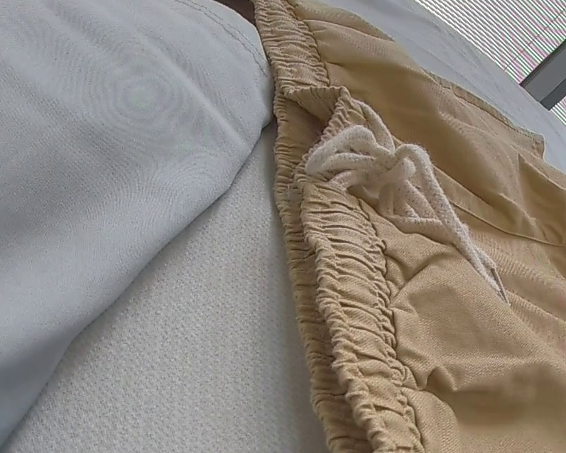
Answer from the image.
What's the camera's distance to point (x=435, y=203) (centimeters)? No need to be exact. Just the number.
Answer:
14
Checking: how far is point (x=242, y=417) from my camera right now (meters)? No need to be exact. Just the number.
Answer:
0.10
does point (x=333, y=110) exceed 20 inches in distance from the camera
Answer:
No
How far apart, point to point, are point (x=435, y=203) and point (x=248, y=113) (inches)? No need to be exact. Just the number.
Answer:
3
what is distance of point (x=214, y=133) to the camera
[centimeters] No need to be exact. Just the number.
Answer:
14
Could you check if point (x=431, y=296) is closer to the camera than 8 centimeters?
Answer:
No
